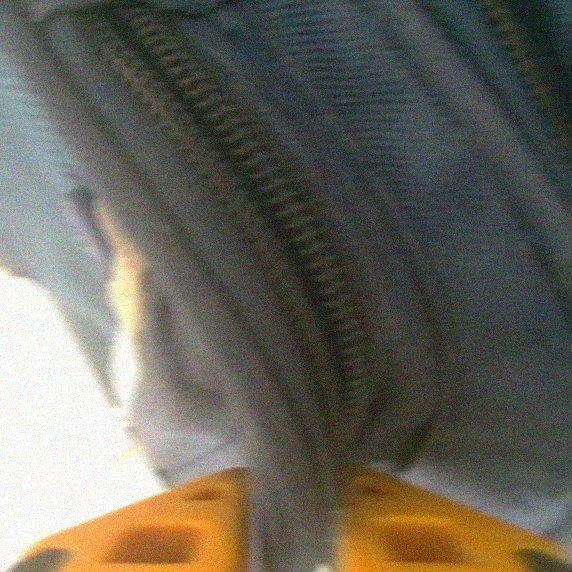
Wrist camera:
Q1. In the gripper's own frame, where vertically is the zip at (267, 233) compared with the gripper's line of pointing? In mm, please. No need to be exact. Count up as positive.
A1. +47

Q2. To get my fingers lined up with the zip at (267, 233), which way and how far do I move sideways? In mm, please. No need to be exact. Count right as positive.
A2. -4

